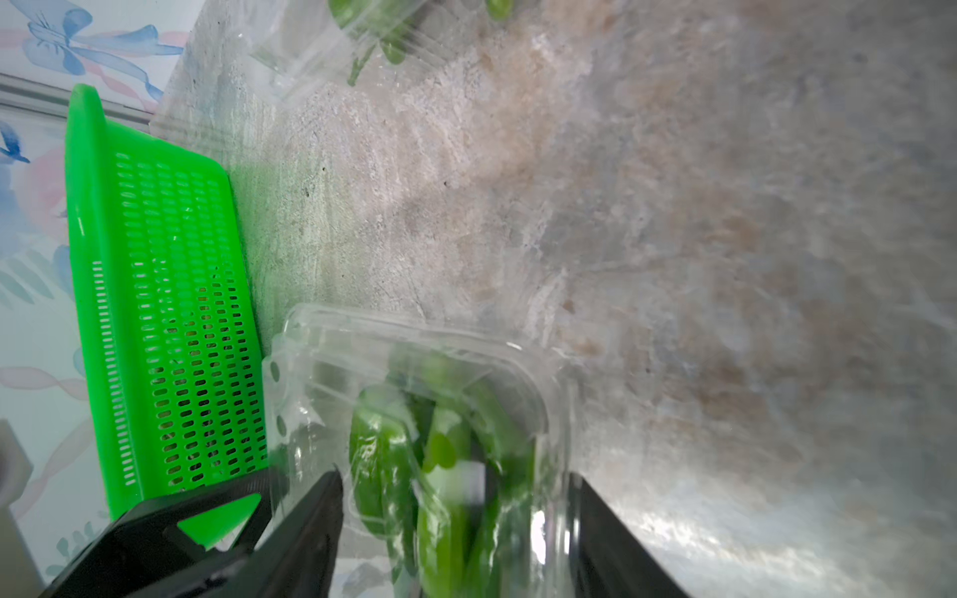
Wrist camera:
Question: Would a 0.26 m advance of the TCP along its approach vector fall short of the green basket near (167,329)? Answer in JSON.
Answer: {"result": false}

Question: Which way should the end effector shift to line up with the green basket, left or right? Answer in JSON.
Answer: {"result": "left"}

